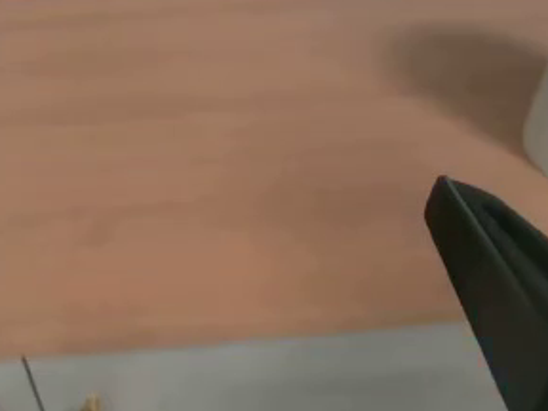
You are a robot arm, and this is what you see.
Q1. Pixel (295, 408) is how far from the camera?
A1. Roughly 18.1 in.

Q2. How far do you reckon pixel (202, 368) is from pixel (402, 314)?
A2. Just about 5.0 in.

Q3. How much farther than pixel (147, 352) is pixel (18, 82) from the camera?
A3. Just about 8.5 in.

Q4. What's the spatial distance between pixel (156, 368) and pixel (18, 82)?
A4. Best guess: 13.2 in.

